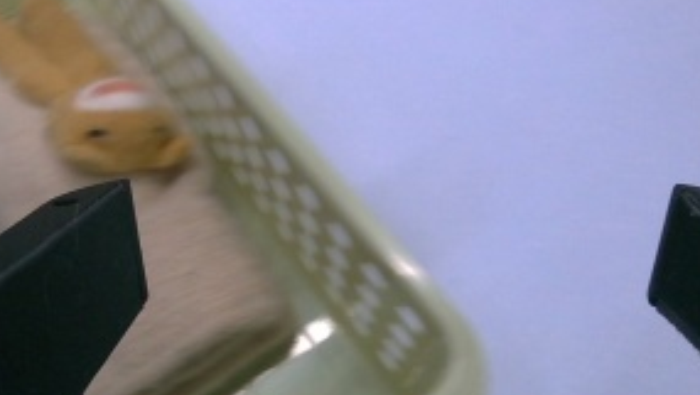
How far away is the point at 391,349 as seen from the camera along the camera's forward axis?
0.167 metres

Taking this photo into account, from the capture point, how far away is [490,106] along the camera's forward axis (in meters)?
0.256

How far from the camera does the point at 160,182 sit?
18.6 cm

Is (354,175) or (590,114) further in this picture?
(590,114)

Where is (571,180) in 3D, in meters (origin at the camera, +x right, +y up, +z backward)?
(0.100, 0.008, -0.239)

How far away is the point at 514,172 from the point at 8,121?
20.3 centimetres

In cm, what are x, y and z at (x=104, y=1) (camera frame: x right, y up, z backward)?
(-11.3, 9.0, -24.8)

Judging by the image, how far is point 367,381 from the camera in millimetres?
191

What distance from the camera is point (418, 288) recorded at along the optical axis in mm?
132

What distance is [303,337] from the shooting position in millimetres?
197

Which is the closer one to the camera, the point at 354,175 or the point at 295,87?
the point at 354,175

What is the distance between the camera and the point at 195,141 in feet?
0.646

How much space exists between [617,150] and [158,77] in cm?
21.2

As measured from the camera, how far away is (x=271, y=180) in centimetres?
17.9

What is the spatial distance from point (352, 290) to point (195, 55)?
0.304 ft

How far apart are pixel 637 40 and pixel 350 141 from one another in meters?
0.166

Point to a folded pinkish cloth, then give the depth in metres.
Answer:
(200, 273), 0.168 metres

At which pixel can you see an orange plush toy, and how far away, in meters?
(104, 126), 0.177 meters
